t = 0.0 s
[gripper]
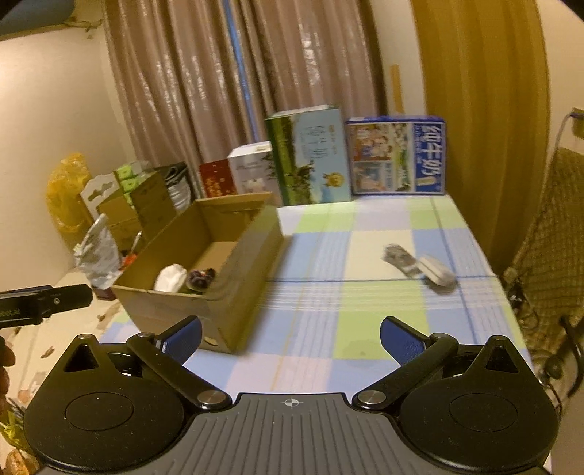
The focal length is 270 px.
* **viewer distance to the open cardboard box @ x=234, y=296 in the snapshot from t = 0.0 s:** 0.420m
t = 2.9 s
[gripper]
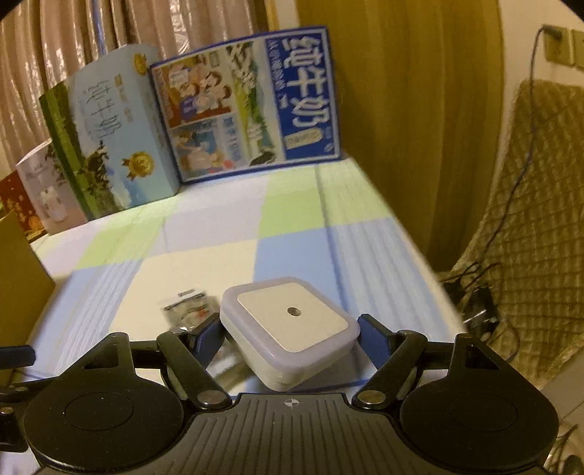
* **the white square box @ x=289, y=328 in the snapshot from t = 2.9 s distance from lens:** 0.110m
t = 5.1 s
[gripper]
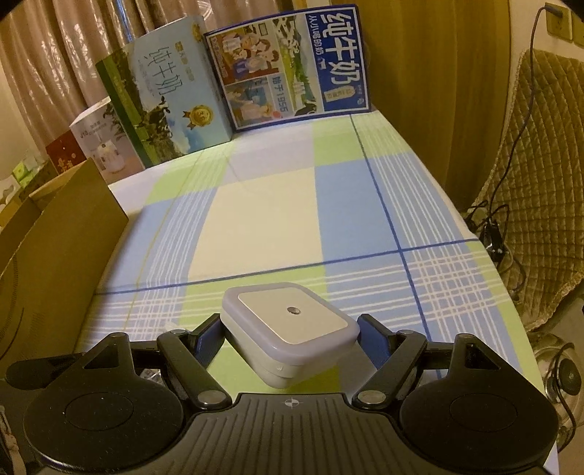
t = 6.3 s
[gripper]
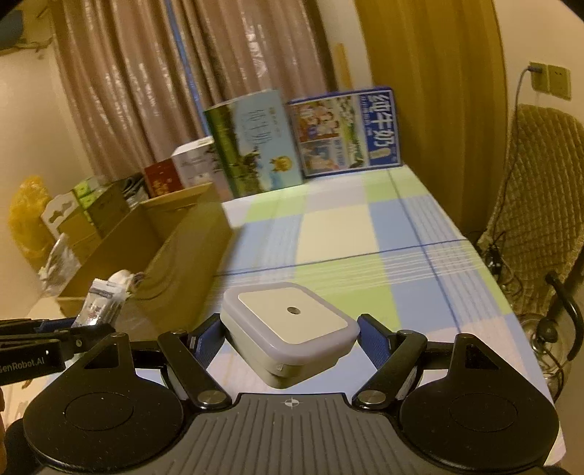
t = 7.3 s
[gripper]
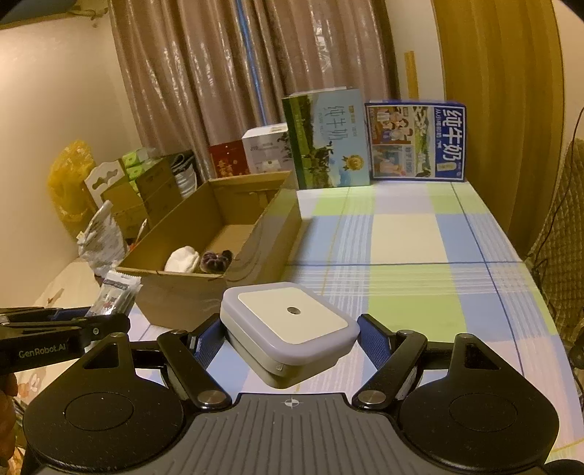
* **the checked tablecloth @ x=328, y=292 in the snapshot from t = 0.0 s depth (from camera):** 0.499m
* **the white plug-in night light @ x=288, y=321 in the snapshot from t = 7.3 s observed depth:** 0.113m
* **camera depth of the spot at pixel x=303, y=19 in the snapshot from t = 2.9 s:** 0.355m
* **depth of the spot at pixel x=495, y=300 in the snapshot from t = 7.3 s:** 0.340m
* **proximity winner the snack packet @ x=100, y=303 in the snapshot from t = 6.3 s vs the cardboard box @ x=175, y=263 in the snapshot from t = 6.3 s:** the snack packet
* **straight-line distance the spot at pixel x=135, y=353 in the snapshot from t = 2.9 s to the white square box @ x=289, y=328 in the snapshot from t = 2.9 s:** 0.062m
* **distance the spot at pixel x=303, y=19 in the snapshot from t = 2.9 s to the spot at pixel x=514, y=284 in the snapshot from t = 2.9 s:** 0.706m
